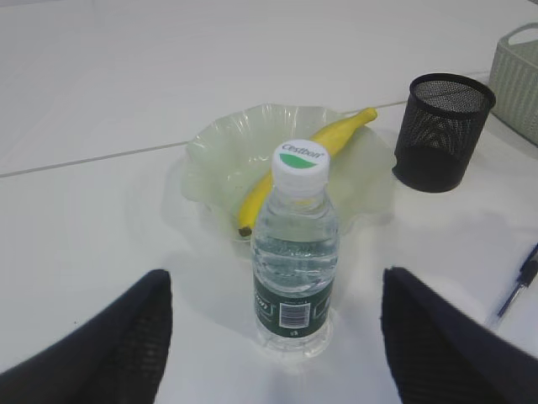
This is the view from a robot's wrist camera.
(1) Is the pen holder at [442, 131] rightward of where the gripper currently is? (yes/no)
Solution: Yes.
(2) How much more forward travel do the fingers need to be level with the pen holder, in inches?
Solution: 12.1
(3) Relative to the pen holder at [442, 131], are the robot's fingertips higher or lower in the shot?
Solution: Lower.
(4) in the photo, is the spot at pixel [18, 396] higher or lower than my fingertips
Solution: Lower.
